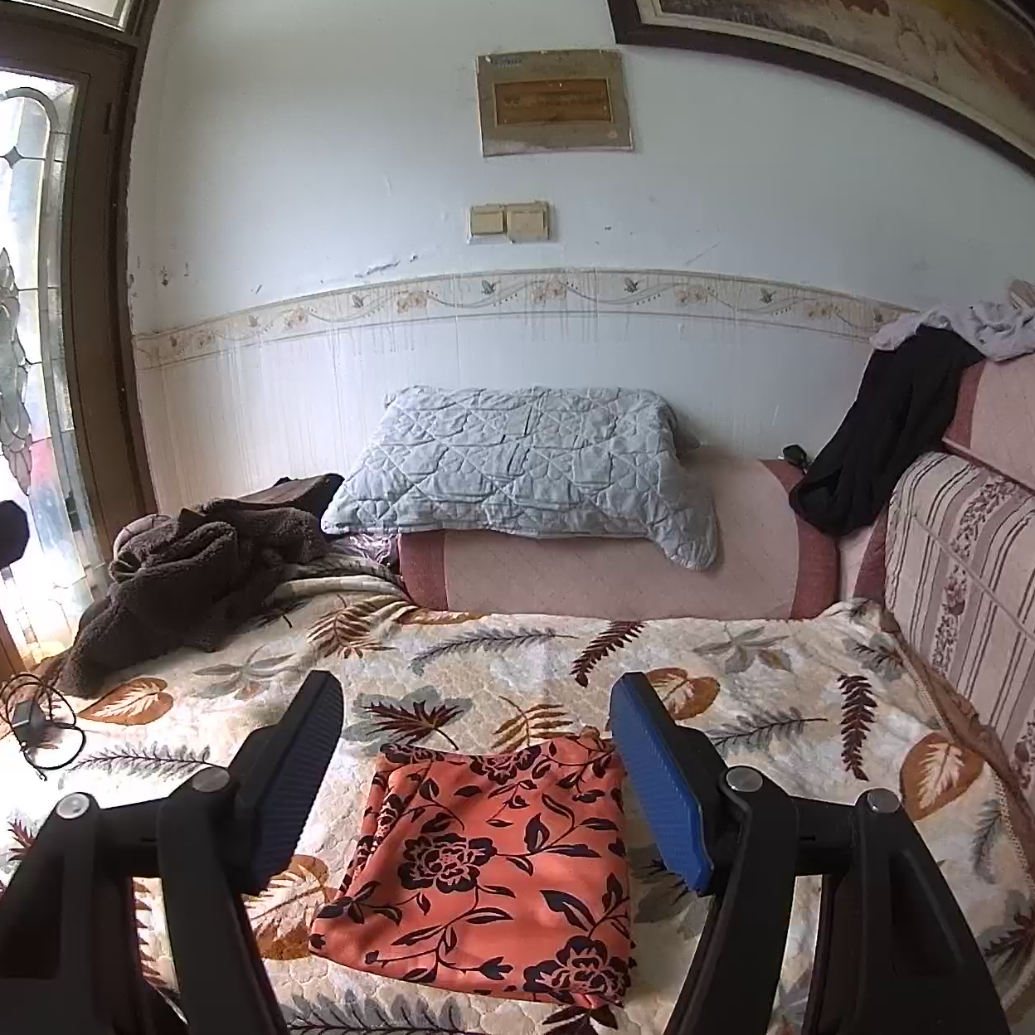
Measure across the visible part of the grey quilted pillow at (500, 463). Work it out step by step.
Physical size ≈ 58.4 cm
Edge pixels: (364, 450), (704, 483)
Size in the image = √((704 − 364)² + (483 − 450)²) = 342 px
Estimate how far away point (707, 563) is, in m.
0.753
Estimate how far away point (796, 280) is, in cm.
81.0
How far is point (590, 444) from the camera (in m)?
0.792
